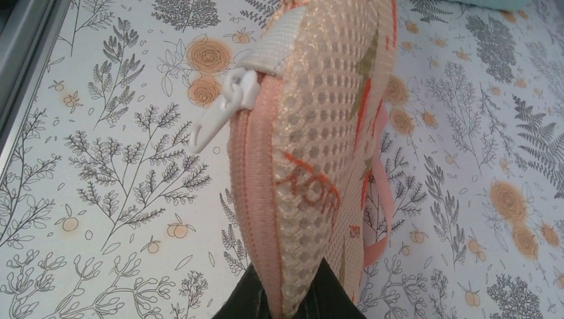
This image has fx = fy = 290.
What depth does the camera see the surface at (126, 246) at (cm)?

Roughly 19.1 cm.

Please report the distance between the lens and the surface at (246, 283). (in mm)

68 mm from the camera.

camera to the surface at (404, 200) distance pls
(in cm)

It's about 26.5 cm away.

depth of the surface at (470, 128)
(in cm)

32.7 cm from the camera.

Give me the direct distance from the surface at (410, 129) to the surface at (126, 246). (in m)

roughly 0.278 m

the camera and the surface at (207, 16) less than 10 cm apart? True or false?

False.

